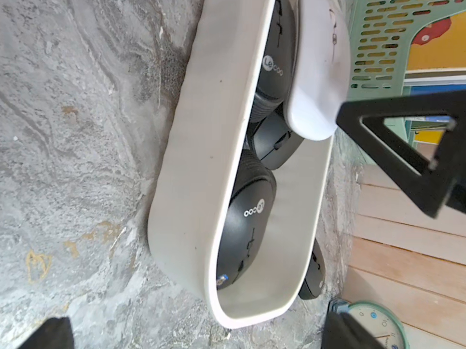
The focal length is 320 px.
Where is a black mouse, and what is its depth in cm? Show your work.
Location: (255, 182)
Edges: (232, 283), (260, 162)
Size in pixels = sqrt((260 - 232)^2 + (283 - 162)^2) = 124 px
Actual size: about 8.5 cm
Distance = focal length * actual size / size in pixels = 320 * 8.5 / 124 = 21.9 cm
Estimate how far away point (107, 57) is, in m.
0.18
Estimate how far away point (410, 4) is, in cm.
46.8
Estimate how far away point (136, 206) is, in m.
0.21
